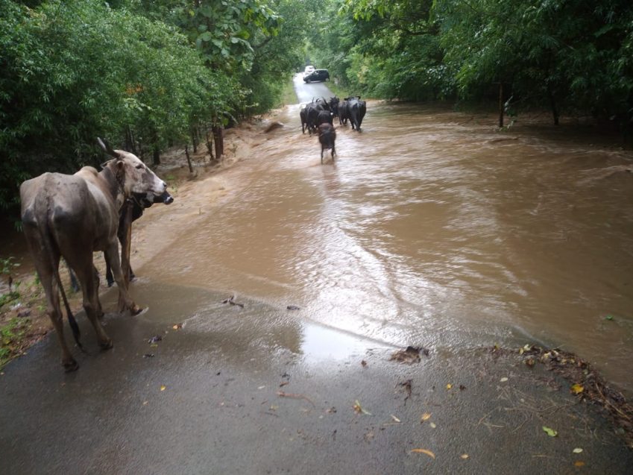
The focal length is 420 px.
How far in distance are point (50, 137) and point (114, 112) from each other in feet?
3.73

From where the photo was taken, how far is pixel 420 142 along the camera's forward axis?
508 inches

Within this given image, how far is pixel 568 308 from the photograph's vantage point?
3.91 meters

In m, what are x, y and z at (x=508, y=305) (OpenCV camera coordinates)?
(1.85, 0.66, 4.05)

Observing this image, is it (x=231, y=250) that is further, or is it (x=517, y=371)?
(x=231, y=250)

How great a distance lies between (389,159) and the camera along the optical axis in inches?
444

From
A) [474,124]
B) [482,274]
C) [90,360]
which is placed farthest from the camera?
[474,124]

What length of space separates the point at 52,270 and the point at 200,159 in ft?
40.8

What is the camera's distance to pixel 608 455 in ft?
7.58

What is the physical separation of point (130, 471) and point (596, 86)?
413 inches

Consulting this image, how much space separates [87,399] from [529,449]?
124 inches

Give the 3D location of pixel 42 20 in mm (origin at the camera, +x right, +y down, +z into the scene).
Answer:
(-4255, -3374, 6477)

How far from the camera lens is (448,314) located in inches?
157

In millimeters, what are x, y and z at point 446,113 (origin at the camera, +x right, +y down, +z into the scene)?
(5728, -5435, 18370)

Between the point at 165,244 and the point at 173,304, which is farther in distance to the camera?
the point at 165,244

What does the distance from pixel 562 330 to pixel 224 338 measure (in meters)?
3.00

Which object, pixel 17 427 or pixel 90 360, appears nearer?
pixel 17 427

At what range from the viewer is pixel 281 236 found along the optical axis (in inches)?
267

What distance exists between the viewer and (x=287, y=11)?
2131cm

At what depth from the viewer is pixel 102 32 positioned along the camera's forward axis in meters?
7.36

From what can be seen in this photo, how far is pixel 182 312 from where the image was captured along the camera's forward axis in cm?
451

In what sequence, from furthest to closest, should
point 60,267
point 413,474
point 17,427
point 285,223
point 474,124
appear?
point 474,124
point 285,223
point 60,267
point 17,427
point 413,474

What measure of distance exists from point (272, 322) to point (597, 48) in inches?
374
